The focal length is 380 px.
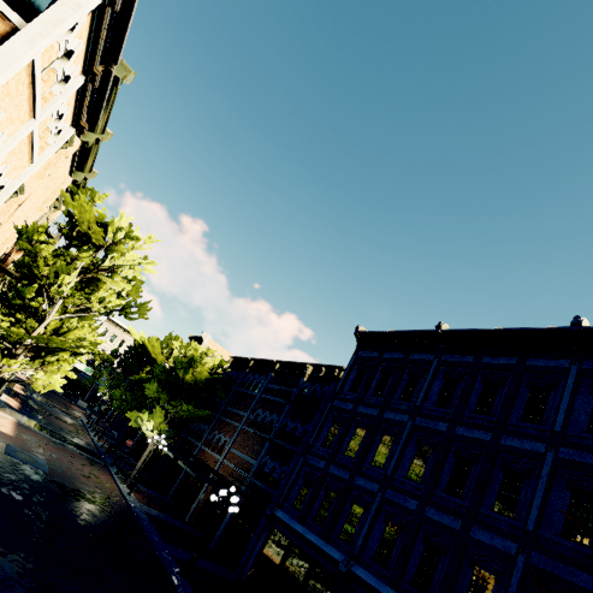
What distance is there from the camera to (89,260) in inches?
646

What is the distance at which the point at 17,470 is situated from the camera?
49.6 ft

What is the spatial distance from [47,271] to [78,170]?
9.81 metres

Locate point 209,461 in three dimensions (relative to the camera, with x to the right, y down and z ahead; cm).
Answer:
(-609, 1160, 2572)

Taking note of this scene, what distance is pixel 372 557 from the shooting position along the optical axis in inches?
497

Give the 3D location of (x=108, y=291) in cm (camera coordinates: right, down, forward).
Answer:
(-789, -12, 1592)

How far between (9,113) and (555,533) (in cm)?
1653

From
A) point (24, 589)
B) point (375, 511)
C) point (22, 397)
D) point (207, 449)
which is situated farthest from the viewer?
point (22, 397)

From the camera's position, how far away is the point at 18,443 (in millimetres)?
18983

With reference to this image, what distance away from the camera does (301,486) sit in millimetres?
17047

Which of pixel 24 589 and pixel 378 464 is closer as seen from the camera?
pixel 24 589

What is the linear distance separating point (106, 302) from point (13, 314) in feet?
12.6

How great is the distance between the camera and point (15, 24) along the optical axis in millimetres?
7110

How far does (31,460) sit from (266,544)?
11962 millimetres

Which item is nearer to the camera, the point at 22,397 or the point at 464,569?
the point at 464,569

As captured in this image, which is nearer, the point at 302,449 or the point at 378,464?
the point at 378,464

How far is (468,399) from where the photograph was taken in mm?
14246

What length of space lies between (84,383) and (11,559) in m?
48.9

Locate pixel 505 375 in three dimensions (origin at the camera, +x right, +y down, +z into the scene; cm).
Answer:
(743, 291, 1380)

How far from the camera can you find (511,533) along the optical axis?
10342 mm

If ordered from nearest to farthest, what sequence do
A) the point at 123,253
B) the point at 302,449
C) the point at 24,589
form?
the point at 24,589 → the point at 123,253 → the point at 302,449

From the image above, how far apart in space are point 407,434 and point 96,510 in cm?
1380

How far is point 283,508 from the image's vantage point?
16.9m
